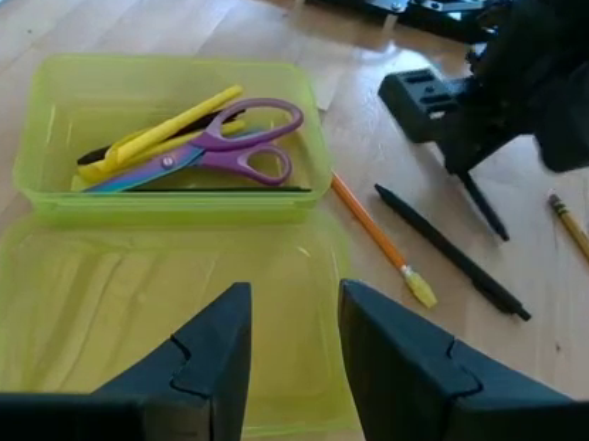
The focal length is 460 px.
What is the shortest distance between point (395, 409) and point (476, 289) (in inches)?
11.97

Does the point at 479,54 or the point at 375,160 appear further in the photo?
the point at 375,160

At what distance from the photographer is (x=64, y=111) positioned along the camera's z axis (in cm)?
36.1

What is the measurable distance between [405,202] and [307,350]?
16.0cm

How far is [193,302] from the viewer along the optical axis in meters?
0.30

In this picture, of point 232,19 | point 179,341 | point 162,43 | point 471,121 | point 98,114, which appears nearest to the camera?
point 179,341

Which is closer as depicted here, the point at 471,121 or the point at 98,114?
the point at 471,121

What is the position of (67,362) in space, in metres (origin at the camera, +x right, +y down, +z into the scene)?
(-0.135, 0.084, 0.258)

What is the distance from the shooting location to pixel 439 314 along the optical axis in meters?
0.34

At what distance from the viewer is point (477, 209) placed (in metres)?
0.41

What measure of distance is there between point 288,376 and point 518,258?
214mm

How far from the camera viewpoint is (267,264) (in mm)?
329

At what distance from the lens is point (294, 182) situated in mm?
370

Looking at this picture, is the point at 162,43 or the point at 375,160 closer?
the point at 375,160

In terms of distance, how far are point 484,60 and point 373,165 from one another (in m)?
0.12

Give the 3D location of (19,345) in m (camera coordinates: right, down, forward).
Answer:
(-0.165, 0.075, 0.257)

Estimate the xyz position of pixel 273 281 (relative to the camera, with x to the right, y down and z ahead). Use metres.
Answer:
(-0.016, 0.043, 0.322)

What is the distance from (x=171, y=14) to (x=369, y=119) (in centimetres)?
24.5

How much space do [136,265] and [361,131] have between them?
241 mm

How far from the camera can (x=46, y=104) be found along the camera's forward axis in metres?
0.34

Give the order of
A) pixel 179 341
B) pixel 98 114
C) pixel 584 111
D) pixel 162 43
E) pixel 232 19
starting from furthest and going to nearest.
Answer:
pixel 232 19 > pixel 162 43 > pixel 98 114 > pixel 584 111 > pixel 179 341

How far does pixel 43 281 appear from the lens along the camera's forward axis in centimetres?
28.3

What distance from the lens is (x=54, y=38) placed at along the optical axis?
0.43 metres
